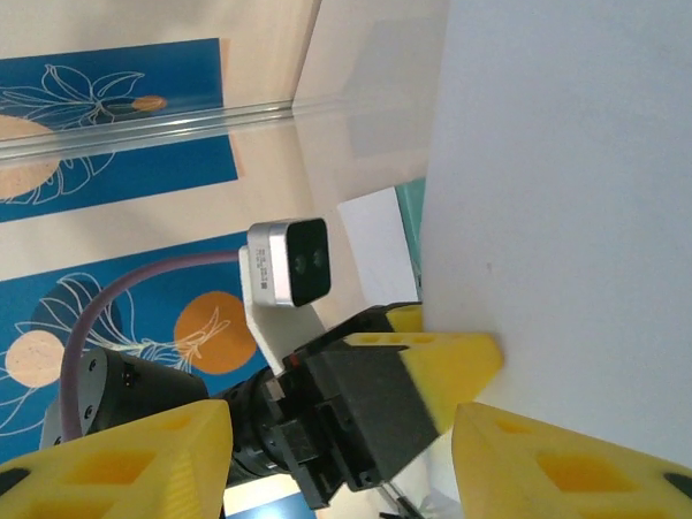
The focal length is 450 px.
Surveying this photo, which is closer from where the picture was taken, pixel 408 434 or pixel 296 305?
pixel 408 434

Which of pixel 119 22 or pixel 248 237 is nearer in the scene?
pixel 248 237

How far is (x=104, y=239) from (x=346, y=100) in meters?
0.572

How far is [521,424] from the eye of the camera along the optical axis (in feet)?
0.261

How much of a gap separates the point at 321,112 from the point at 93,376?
22.23 inches

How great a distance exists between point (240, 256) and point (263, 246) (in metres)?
0.017

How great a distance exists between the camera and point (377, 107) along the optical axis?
18.75 inches

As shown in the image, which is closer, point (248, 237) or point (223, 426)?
point (223, 426)

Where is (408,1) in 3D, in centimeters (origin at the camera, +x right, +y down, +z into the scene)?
(5.0, -20.7, 36.2)

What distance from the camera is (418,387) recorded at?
17.4cm

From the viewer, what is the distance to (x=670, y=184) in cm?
18.7

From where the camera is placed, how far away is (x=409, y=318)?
0.782 ft

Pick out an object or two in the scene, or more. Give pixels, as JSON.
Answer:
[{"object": "white paper", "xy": [580, 155]}]

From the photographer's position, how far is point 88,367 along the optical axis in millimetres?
221

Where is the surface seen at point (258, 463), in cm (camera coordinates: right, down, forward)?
(-4.6, 10.7, 23.5)

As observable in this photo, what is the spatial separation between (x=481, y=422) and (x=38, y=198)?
978 mm

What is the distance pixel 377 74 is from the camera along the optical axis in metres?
0.457

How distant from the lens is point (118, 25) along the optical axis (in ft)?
1.890
